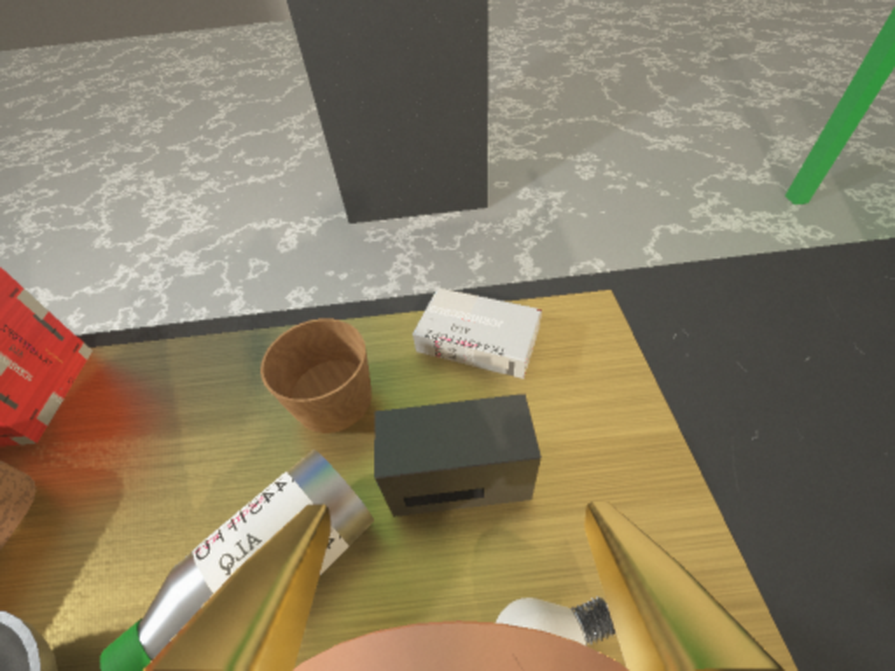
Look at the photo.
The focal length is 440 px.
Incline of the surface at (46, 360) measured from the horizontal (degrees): 90°
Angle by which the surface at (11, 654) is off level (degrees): 48°
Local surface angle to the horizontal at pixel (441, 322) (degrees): 0°
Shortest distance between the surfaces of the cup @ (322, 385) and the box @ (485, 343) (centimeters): 3 cm
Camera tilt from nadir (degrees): 41°
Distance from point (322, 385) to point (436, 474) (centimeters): 11 cm
